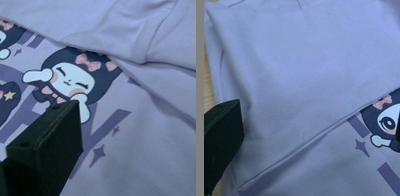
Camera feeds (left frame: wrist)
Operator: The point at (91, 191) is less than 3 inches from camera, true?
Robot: No.
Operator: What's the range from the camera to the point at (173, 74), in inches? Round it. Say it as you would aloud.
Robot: Five inches.
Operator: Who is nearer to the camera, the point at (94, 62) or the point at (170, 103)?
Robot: The point at (170, 103).
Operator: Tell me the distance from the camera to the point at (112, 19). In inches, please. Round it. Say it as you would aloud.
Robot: Six inches.
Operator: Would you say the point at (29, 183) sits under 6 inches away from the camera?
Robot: Yes.
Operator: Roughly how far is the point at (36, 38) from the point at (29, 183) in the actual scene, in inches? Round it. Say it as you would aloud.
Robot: Five inches.
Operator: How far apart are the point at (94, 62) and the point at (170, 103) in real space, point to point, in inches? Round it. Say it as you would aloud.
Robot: Two inches.
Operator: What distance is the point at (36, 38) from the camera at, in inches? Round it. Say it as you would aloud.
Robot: Seven inches.
